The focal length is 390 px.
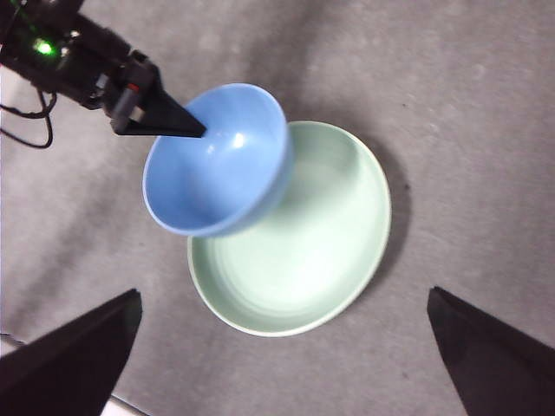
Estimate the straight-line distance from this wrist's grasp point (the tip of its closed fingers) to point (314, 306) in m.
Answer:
0.215

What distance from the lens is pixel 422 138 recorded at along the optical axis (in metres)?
0.344

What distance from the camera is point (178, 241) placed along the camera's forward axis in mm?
429

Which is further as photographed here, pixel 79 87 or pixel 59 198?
pixel 59 198

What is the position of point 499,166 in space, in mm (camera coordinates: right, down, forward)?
(168, -31, 307)

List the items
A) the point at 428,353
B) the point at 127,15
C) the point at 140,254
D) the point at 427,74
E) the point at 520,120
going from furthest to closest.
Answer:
1. the point at 127,15
2. the point at 140,254
3. the point at 427,74
4. the point at 520,120
5. the point at 428,353

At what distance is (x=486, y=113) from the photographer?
326 millimetres

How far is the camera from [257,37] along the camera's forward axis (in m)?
0.486

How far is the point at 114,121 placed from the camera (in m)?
0.315

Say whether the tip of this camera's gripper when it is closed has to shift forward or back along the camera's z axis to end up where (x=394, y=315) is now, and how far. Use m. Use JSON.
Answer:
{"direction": "forward", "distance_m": 0.181}

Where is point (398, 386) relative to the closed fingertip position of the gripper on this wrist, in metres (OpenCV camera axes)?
(0.082, 0.101, 0.162)

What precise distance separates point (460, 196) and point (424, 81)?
0.119 m

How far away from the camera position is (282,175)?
301 mm

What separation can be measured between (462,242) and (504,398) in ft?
0.758

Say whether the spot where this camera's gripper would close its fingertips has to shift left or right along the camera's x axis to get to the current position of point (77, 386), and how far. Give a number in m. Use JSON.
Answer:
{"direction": "left", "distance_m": 0.049}

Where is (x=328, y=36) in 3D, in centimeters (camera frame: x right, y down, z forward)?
(4.8, -18.8, 43.4)

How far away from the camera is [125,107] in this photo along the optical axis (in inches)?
12.03

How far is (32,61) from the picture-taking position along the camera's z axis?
27.3 cm

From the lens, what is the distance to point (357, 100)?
388 mm

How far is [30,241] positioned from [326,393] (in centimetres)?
46.7

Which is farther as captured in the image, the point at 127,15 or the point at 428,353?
the point at 127,15

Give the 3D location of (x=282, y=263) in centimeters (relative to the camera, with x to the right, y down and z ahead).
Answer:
(-0.2, 5.2, 35.9)

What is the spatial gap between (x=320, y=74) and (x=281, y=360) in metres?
0.289

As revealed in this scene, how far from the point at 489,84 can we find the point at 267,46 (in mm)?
255

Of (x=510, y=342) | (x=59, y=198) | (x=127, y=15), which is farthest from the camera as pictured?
(x=127, y=15)

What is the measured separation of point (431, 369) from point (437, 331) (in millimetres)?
192
